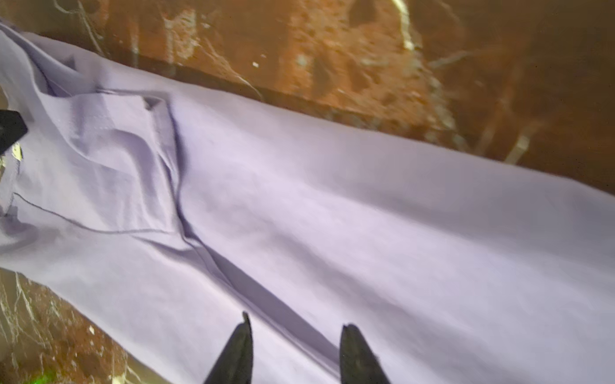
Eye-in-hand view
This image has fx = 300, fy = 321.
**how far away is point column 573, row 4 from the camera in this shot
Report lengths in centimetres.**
Roughly 11.2 centimetres

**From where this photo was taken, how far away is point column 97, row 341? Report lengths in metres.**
Roughly 0.250 metres

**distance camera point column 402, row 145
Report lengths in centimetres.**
Roughly 14.1 centimetres

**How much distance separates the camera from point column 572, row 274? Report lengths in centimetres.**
Roughly 12.9 centimetres

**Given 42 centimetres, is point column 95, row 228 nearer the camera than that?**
Yes

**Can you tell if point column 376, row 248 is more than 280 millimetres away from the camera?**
No

